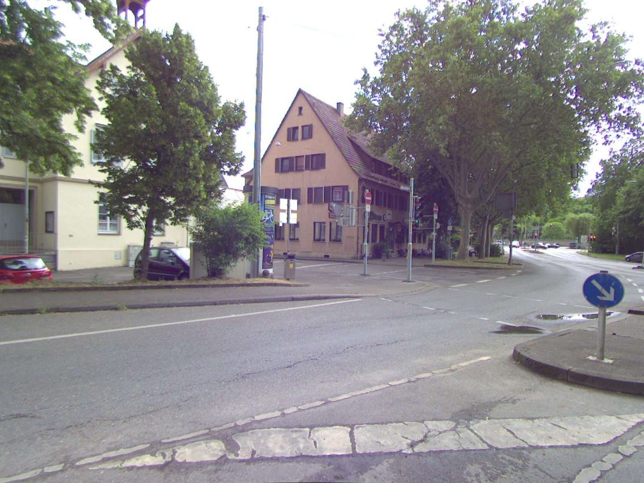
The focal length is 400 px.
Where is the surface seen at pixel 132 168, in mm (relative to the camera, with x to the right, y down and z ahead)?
(-5860, -2178, 12154)

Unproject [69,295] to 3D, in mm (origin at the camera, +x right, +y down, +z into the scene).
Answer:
(-5327, 1102, 8262)

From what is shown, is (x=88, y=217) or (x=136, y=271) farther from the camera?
(x=88, y=217)

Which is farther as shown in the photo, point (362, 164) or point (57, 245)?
point (362, 164)

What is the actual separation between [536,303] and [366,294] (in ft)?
14.3

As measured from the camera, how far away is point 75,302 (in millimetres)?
7667

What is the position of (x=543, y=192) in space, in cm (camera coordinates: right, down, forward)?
(2301, -485, 4158)

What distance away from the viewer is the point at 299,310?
8.43 m

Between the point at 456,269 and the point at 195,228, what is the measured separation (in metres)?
15.7

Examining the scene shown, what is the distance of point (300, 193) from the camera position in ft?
116

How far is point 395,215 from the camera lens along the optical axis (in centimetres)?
3975

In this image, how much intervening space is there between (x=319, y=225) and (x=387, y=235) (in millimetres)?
6449

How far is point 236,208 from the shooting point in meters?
11.8

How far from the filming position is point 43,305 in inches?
292

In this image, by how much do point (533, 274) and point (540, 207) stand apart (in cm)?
3389

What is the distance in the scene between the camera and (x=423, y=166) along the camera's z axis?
3651 centimetres

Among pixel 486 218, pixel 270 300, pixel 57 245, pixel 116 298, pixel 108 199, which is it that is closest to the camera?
pixel 116 298

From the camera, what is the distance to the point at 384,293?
1135cm

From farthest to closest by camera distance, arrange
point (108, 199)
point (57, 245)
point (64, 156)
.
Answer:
1. point (57, 245)
2. point (64, 156)
3. point (108, 199)

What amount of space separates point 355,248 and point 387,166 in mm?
8122

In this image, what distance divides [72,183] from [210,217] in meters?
13.2

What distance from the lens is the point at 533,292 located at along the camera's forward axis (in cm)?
1258

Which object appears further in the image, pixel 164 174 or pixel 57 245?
pixel 57 245
